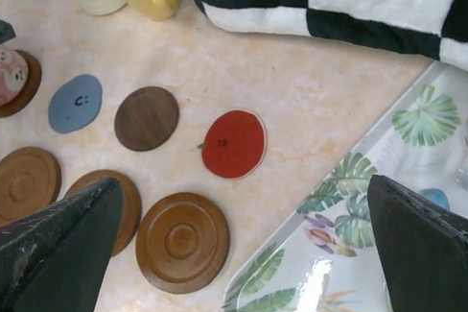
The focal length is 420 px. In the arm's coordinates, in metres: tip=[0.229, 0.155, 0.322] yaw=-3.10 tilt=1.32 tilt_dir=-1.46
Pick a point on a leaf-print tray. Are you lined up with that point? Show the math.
Leaf-print tray: pixel (304, 295)
Where the gripper would land if lowered straight down: (321, 271)
Gap right in the image ≈ -0.018 m
Gap up in the image ≈ -0.022 m
Image right, in the arm's axes = (cos(yaw), sin(yaw)) = (cos(-3.10), sin(-3.10)) = (-0.999, -0.042)
Image up, in the arm's axes = (-sin(yaw), cos(yaw)) = (0.042, -0.999)
Move = gap right × image right + gap up × image up = -0.018 × (-0.999, -0.042) + (-0.022) × (0.042, -0.999) = (0.017, 0.023) m
New position = tip + move = (0.229, 0.155) + (0.017, 0.023) = (0.246, 0.178) m
Distance to move = √(0.017² + 0.023²) = 0.029 m
Lined up (within 0.02 m)? 0.029 ≥ 0.02, so no
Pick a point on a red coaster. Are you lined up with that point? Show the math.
Red coaster: pixel (233, 147)
Where the gripper would land if lowered straight down: (321, 271)
Gap right in the image ≈ -0.095 m
Gap up in the image ≈ 0.142 m
Image right, in the arm's axes = (cos(yaw), sin(yaw)) = (cos(-3.10), sin(-3.10)) = (-0.999, -0.042)
Image up, in the arm's axes = (-sin(yaw), cos(yaw)) = (0.042, -0.999)
Move = gap right × image right + gap up × image up = -0.095 × (-0.999, -0.042) + 0.142 × (0.042, -0.999) = (0.101, -0.138) m
New position = tip + move = (0.229, 0.155) + (0.101, -0.138) = (0.330, 0.017) m
Distance to move = √(0.101² + (-0.138)²) = 0.171 m
Lined up (within 0.02 m)? 0.171 ≥ 0.02, so no
